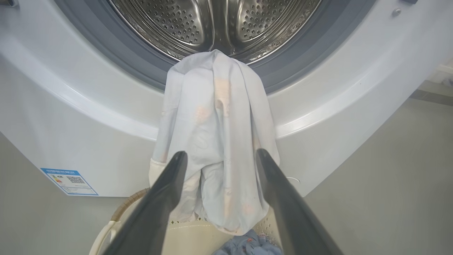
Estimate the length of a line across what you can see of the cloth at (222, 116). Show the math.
True span ≈ 23.4 cm
Edge pixels: (203, 218), (234, 59)
Span in pixels = √((234 - 203)² + (218 - 59)²) = 162 px
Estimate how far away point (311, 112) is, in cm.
25.8
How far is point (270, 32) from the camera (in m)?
0.485
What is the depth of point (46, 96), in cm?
19.2
